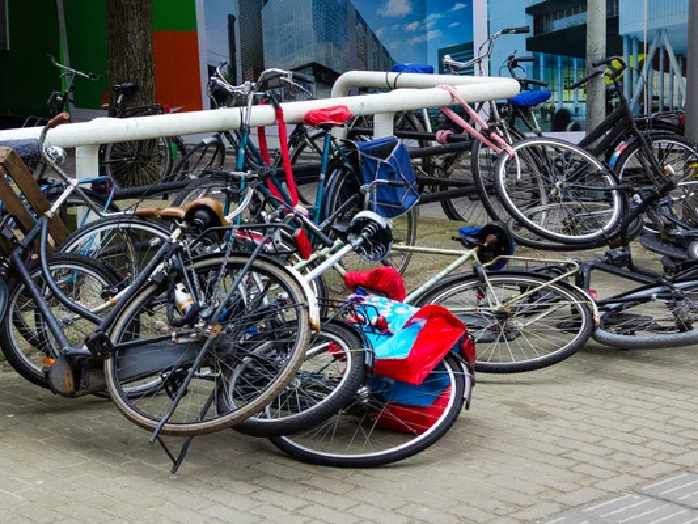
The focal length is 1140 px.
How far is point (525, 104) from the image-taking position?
8.59 m

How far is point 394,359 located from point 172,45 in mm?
16736

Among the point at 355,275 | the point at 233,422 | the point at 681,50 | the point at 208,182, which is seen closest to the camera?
the point at 233,422

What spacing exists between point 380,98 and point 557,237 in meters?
1.49

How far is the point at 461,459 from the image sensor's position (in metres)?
4.55

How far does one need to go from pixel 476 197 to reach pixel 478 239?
3004 millimetres

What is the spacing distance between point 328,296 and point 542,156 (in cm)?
263

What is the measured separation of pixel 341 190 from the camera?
21.6 feet

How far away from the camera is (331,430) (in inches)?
187

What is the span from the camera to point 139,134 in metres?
6.41

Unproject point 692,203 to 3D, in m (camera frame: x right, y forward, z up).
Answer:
(2.57, 8.51, 0.44)

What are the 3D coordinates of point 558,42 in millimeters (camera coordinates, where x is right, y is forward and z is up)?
(3356, 18213, 3513)

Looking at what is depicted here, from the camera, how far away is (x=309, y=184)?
6952 mm

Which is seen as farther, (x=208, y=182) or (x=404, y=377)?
(x=208, y=182)

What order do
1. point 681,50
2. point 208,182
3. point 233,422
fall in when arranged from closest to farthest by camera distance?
point 233,422
point 208,182
point 681,50

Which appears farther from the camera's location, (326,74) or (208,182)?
(326,74)

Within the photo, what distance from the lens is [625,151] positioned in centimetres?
854

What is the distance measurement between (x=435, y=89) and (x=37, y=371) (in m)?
3.66

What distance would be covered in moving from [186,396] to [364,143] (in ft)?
7.66

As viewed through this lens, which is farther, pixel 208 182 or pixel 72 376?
pixel 208 182

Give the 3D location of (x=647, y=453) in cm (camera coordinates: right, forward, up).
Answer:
(121, 461, -78)

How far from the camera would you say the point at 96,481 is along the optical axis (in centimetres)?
428

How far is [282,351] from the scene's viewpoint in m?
4.50
